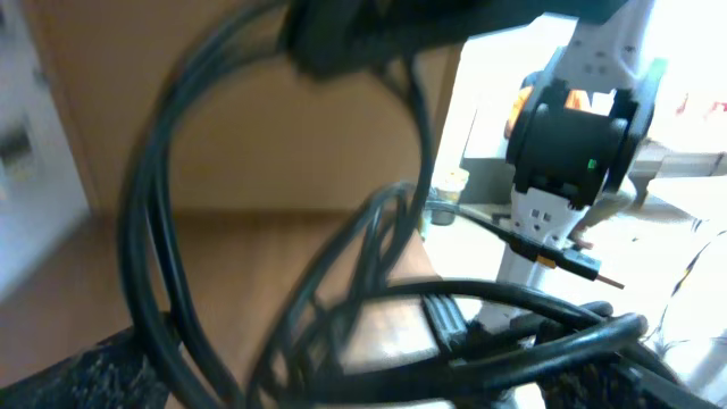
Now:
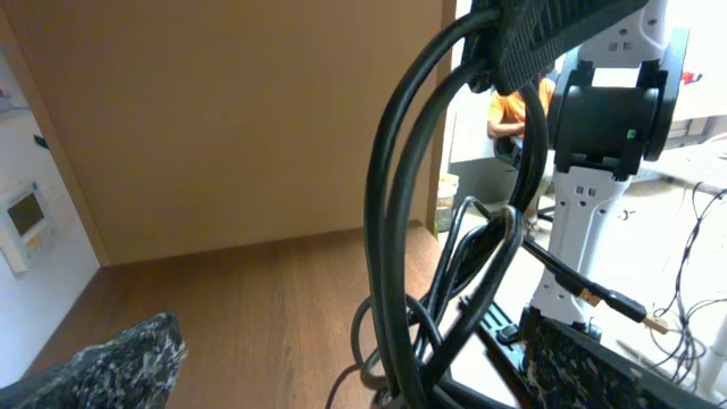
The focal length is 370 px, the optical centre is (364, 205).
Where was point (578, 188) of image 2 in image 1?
[534, 211]
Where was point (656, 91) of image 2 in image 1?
[624, 122]
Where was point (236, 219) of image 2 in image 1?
[225, 183]
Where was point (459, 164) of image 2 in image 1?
[472, 160]
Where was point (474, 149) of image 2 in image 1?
[488, 147]
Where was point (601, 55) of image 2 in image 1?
[576, 75]
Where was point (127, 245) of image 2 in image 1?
[116, 192]
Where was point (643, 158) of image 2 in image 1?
[602, 190]
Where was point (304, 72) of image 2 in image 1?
hidden
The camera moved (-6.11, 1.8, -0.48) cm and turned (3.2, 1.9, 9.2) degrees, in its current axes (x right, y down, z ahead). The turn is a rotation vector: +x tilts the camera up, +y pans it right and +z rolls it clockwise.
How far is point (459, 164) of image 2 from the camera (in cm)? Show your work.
In image 1: (472, 160)
Lens distortion: small
With the camera's turn undone = (472, 160) rotated by (-3.2, -1.9, -9.2) degrees = (451, 166)
Parallax in x = 451 - 459 = -8 px, too small to triangulate
Depth by eye ≈ 270.1 cm
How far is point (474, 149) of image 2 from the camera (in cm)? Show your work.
In image 1: (488, 147)
Lens distortion: small
With the camera's turn undone = (488, 147) rotated by (-3.2, -1.9, -9.2) degrees = (465, 151)
Parallax in x = 465 - 474 = -9 px, too small to triangulate
Depth by eye ≈ 265.3 cm
